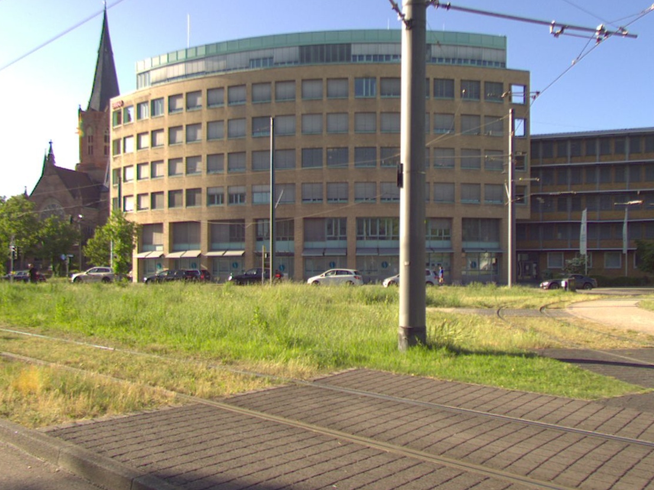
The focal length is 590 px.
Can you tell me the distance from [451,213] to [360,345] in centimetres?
5236

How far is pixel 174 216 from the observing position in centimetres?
6680

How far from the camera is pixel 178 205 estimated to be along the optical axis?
219 feet

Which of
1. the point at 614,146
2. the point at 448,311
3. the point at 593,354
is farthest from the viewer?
the point at 614,146

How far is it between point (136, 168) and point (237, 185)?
50.5 ft

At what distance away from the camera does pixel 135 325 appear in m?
13.5

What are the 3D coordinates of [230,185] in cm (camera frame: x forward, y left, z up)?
(6365, 1033, 615)

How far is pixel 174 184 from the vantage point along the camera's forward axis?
220 feet

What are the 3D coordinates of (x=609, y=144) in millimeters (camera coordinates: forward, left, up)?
(65141, -31282, 10841)

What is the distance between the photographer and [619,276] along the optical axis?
64329 mm

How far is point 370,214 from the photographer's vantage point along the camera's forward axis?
60447 mm

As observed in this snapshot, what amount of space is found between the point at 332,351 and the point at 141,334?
5.13 metres

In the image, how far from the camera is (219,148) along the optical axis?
64389 millimetres

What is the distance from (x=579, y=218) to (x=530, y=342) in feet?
199

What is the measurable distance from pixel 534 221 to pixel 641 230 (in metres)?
11.1

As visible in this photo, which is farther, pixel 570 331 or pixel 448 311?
pixel 448 311

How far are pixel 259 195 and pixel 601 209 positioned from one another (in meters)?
37.6

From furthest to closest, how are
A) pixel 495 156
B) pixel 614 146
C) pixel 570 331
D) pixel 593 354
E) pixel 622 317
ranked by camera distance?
pixel 614 146 → pixel 495 156 → pixel 622 317 → pixel 570 331 → pixel 593 354

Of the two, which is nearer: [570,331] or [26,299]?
[570,331]

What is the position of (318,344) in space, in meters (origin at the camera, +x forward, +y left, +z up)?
(9.42, 0.15, -1.55)

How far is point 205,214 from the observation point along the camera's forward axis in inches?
2552

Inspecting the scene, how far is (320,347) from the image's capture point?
9.38 m
